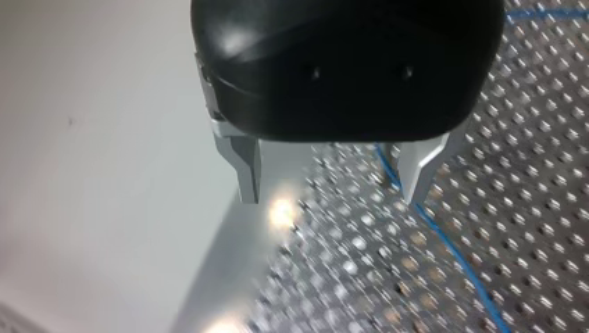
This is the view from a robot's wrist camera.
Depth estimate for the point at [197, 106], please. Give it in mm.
~399 millimetres
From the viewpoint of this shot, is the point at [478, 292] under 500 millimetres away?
yes
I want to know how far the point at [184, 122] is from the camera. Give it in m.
~0.395 metres
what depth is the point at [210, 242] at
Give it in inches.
~13.8 inches
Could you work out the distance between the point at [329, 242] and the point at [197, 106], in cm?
~18.1 centimetres
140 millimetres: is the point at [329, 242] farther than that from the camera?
yes
